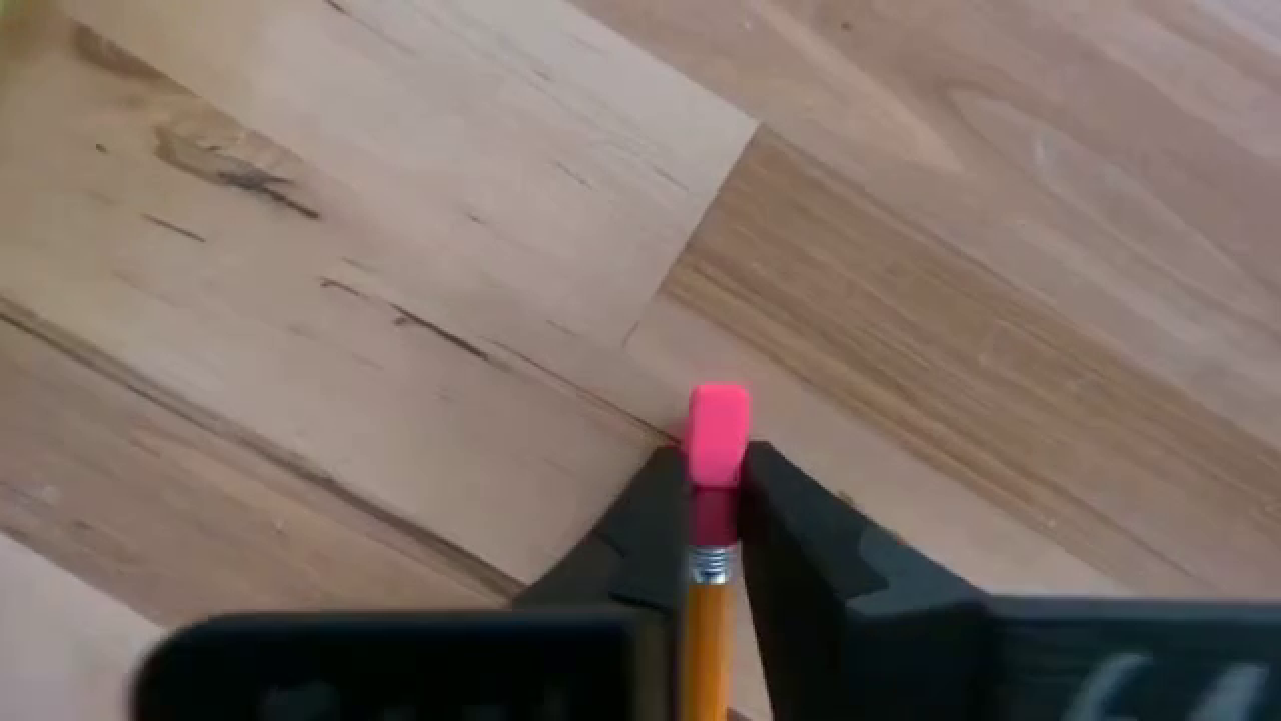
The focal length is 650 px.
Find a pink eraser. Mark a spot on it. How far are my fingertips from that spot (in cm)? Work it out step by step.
Where the fingertips would meet: at (715, 472), depth ≈ 10.9 cm
Pink eraser: at (717, 423), depth ≈ 9.7 cm
Forward = object depth - fingertip depth = 9.7 - 10.9 = -1.2 cm
Right of the fingertips ≈ -0.1 cm
Down from the fingertips ≈ -0.9 cm
Straight-line distance = √(forward² + right² + down²) = √((-1.2)² + (-0.1)² + (-0.9)²) = 1.5 cm
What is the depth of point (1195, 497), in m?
0.104
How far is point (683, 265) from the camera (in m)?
0.100
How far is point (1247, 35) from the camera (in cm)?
9.5
